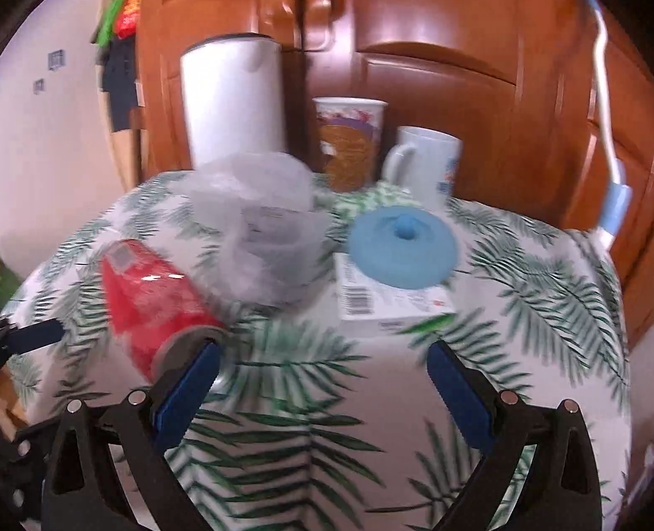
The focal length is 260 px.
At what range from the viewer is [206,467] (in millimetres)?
96

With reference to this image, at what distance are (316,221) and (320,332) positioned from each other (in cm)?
7.7

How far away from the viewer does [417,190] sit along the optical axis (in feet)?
0.980

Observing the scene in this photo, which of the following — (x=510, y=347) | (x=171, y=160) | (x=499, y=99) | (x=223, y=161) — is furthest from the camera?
(x=171, y=160)

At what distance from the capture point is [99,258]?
0.235m

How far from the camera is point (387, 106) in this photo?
1.007ft

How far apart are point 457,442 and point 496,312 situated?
114 mm

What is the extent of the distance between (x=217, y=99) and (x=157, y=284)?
9.21 inches

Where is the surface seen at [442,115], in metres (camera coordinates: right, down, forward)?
(0.162, -0.210, 0.291)

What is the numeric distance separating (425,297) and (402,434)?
9.2cm

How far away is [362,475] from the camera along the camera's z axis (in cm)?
9.8

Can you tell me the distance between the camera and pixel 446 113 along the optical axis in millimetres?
287

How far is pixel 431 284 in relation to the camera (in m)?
0.175

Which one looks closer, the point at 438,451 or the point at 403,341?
the point at 438,451

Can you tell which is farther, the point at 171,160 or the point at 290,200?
the point at 171,160

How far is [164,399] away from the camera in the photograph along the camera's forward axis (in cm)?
6.3

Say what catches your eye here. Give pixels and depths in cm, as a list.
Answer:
- white mug (425, 170): 27.9 cm
- blue silicone lid (404, 245): 19.3 cm
- small white carton (387, 295): 17.0 cm
- printed paper cup (350, 145): 28.3 cm

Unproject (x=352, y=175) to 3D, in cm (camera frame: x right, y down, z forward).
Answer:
(3.2, -11.3, 31.1)
